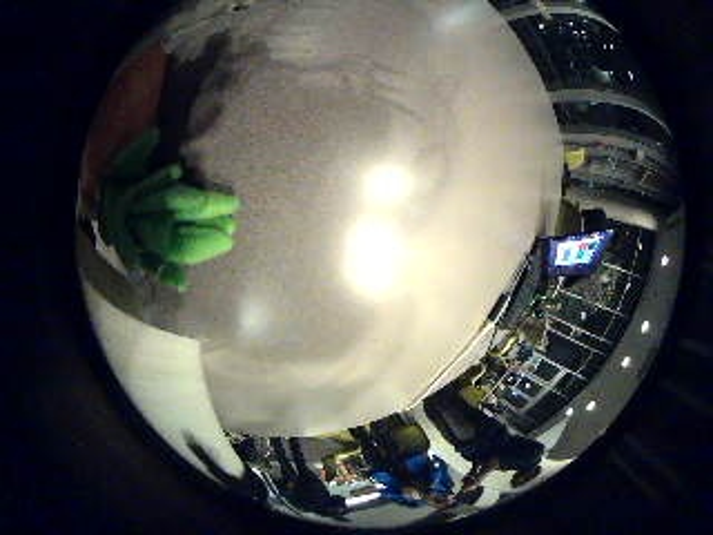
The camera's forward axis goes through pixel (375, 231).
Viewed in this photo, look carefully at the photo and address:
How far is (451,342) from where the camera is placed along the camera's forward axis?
211mm

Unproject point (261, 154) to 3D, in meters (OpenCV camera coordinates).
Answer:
(-0.060, -0.035, 0.071)

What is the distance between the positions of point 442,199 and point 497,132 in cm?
13.6

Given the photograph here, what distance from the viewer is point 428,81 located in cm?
10.6

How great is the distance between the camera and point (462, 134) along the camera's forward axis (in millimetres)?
133

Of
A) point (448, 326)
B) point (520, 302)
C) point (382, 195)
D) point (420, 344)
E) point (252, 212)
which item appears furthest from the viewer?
point (520, 302)

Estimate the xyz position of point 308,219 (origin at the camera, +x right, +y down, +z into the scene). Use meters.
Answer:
(-0.039, -0.002, 0.090)

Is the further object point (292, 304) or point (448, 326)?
point (448, 326)

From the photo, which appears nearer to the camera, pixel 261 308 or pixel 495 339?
pixel 261 308

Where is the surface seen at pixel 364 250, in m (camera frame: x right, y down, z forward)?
(-0.009, 0.018, 0.110)

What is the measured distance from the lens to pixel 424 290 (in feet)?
0.486

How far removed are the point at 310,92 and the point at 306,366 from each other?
198 mm

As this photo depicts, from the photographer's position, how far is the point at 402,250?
0.125 metres

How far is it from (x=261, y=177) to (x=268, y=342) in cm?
11.0

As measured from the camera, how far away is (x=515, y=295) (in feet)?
1.011

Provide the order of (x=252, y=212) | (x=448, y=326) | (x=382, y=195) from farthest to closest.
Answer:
(x=448, y=326)
(x=382, y=195)
(x=252, y=212)

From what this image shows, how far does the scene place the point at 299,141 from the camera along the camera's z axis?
0.258 ft

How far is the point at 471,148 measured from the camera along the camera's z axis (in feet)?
0.465

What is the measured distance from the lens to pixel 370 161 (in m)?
0.100

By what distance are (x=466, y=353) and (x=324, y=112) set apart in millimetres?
445

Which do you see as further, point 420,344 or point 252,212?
point 420,344

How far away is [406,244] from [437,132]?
9.2 cm

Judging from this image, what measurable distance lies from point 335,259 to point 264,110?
0.313 feet
